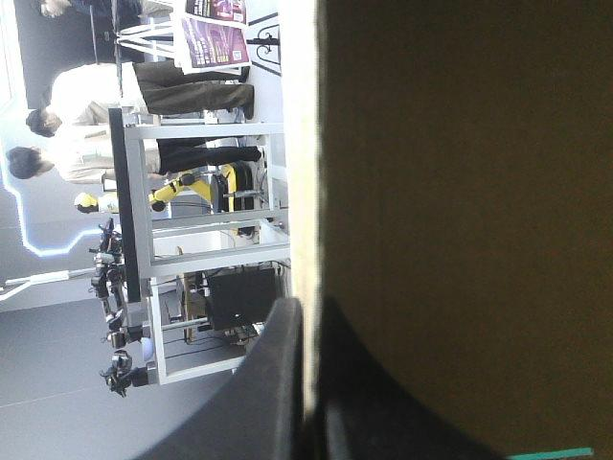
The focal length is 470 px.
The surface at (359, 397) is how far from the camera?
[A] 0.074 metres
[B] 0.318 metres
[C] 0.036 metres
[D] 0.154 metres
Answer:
[A] 0.074 metres
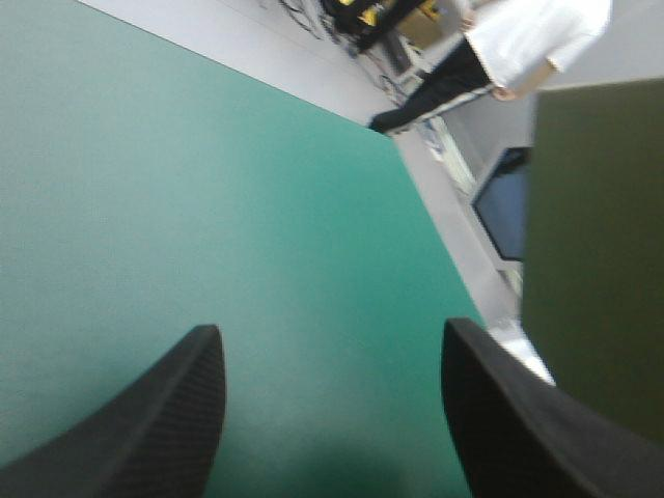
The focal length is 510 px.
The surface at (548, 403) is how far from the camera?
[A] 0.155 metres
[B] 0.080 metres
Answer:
[B] 0.080 metres
